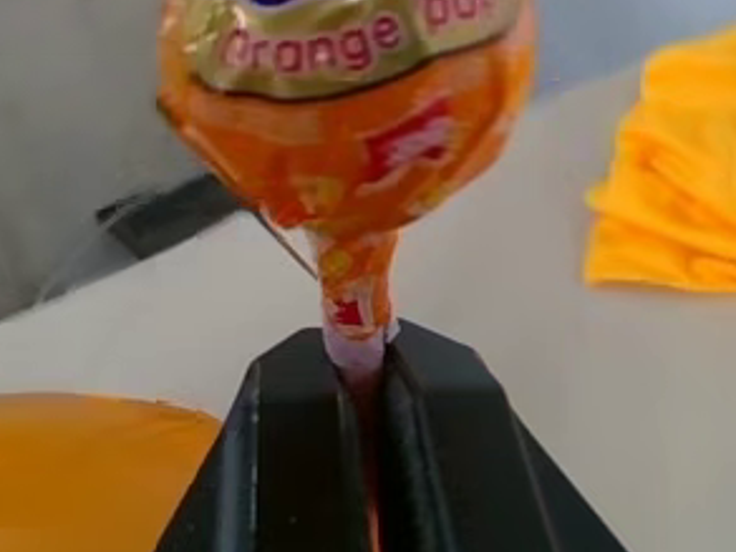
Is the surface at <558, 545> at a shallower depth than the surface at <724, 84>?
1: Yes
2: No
1
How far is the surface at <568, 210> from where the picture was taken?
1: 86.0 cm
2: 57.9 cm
2
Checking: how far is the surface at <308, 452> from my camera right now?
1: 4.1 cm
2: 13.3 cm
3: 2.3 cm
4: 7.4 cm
4
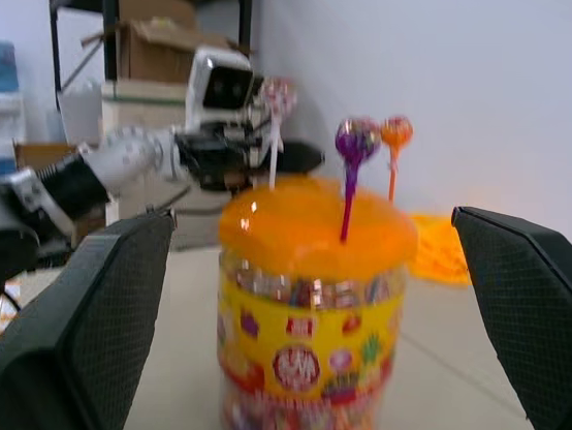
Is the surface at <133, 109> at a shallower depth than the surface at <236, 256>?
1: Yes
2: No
2
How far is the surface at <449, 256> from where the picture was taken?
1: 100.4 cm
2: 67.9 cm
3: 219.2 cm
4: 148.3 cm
2
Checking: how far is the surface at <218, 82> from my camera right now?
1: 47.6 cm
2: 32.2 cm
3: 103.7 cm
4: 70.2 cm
2
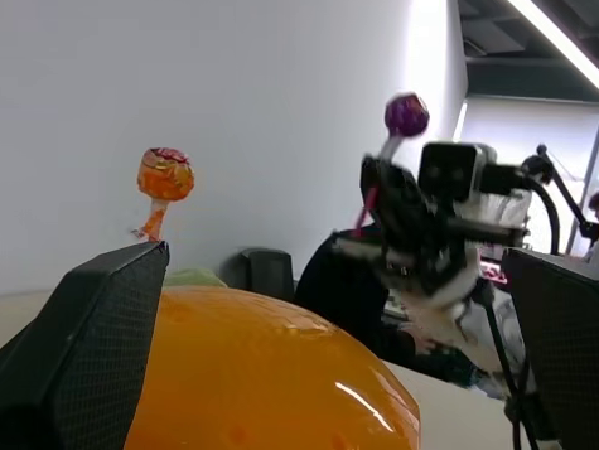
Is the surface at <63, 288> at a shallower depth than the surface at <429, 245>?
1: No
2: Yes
2
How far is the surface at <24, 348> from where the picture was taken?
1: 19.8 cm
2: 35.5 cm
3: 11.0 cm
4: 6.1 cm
4
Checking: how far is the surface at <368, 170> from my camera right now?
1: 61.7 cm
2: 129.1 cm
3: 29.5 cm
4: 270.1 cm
3
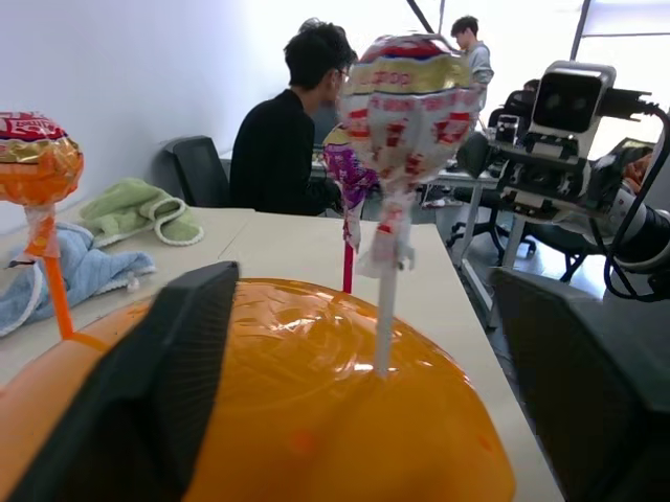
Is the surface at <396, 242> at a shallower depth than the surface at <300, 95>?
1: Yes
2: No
1
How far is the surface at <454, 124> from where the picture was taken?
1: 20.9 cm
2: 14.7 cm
2
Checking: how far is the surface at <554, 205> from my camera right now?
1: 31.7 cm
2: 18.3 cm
1
